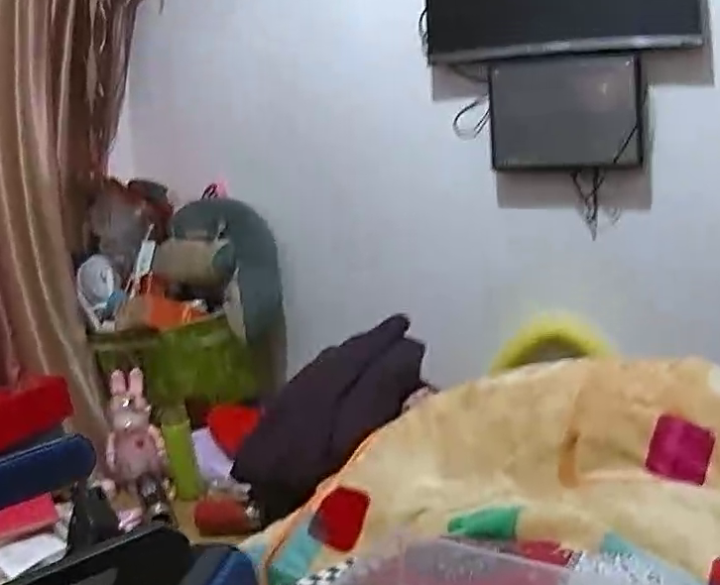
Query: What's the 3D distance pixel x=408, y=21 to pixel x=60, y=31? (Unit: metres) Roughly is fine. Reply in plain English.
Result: Straight line: 1.3 m.
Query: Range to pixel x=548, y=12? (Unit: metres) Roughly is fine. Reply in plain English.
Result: It's about 1.4 m away.
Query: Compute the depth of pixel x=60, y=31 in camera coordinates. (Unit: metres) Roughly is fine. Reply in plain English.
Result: Estimated at 2.0 m.
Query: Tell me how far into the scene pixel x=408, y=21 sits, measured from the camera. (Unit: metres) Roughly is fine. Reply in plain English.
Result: Looks like 1.7 m.
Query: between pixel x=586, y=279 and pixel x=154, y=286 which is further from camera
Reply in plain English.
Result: Pixel x=154, y=286 is farther.
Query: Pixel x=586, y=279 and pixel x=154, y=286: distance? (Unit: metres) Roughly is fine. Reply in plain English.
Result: Around 1.3 m, point to point.
